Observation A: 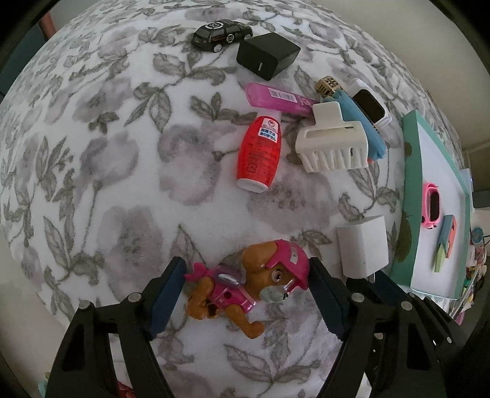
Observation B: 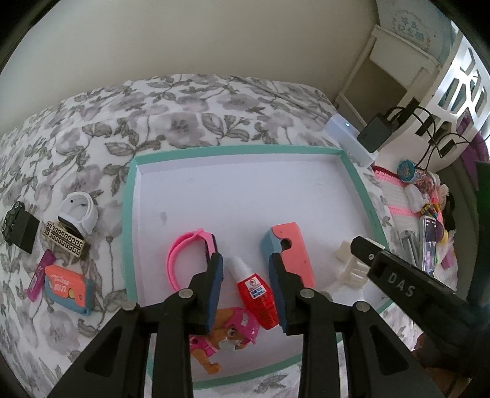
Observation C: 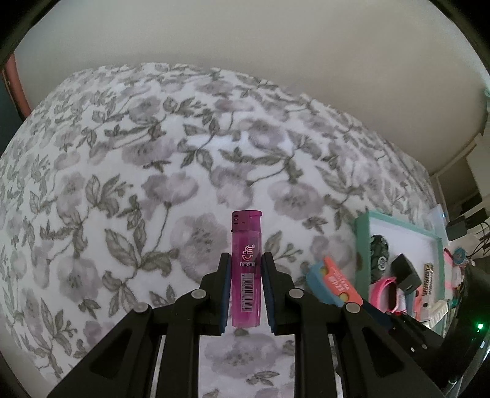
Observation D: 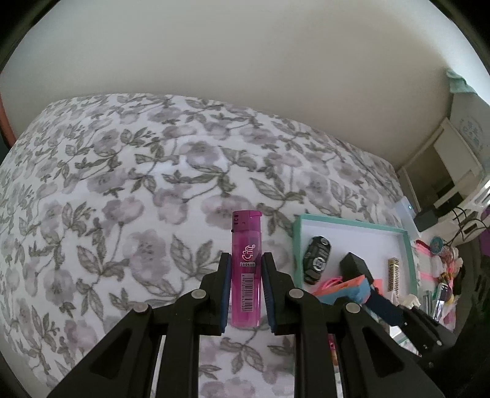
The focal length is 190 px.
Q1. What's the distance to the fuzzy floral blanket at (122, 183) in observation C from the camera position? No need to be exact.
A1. 197 mm

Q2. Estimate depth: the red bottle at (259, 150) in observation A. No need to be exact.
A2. 116 mm

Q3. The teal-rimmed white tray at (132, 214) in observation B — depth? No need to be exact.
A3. 165 mm

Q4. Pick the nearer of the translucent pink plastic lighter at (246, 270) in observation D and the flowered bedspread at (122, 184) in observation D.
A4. the translucent pink plastic lighter

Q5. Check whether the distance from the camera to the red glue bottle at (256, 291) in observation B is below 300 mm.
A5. yep

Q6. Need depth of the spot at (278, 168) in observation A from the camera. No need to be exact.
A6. 137 mm

